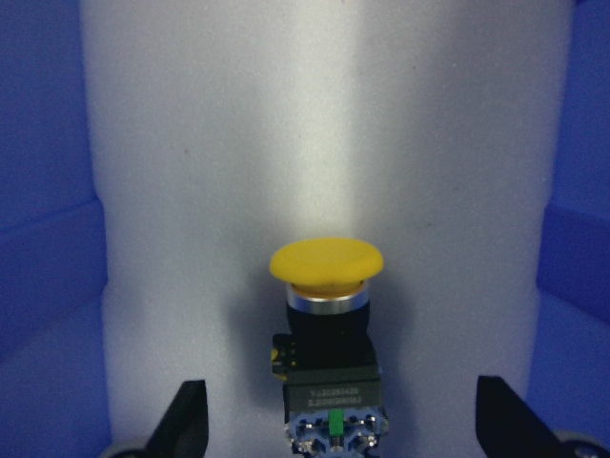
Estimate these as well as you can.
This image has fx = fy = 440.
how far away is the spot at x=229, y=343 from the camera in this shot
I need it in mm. The range from the camera to the spot at x=229, y=343 is 177 mm.
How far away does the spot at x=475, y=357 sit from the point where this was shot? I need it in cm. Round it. In camera coordinates, the spot at x=475, y=357 has a depth of 18 cm.
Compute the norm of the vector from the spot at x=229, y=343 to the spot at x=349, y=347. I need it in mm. The straight-line distance between the spot at x=229, y=343 and the spot at x=349, y=347 is 53 mm.
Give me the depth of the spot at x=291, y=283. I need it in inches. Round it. From the viewpoint of this photo, the spot at x=291, y=283 is 6 in away.
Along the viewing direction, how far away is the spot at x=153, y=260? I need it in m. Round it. Along the camera's viewing axis, the spot at x=153, y=260 is 0.17 m out.
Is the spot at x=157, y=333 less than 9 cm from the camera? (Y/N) N
